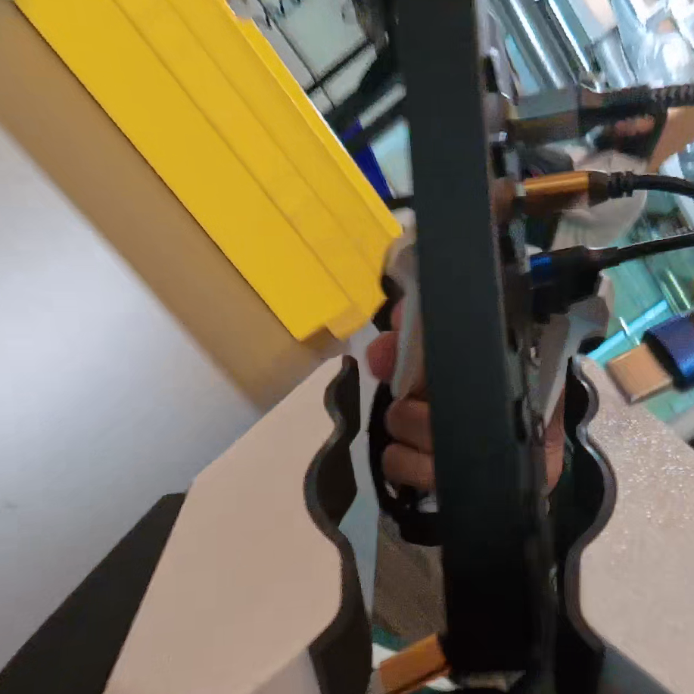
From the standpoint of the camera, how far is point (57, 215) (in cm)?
30.4

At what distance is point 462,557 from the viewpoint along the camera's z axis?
0.377 ft

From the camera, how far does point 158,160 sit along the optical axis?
1.482 feet

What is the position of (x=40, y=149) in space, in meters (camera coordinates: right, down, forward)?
(-0.134, -0.088, 0.337)

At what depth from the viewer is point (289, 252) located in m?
0.45

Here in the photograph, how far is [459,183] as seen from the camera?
131 mm

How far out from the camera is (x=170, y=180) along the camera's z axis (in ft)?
1.49

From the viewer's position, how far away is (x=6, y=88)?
1.161 ft

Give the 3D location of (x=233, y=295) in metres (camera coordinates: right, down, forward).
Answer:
(-0.063, -0.028, 0.417)

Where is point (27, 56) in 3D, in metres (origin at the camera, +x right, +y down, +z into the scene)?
(-0.166, -0.156, 0.411)

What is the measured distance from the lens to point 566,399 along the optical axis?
0.406 feet

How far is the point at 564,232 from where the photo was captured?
221.4 centimetres
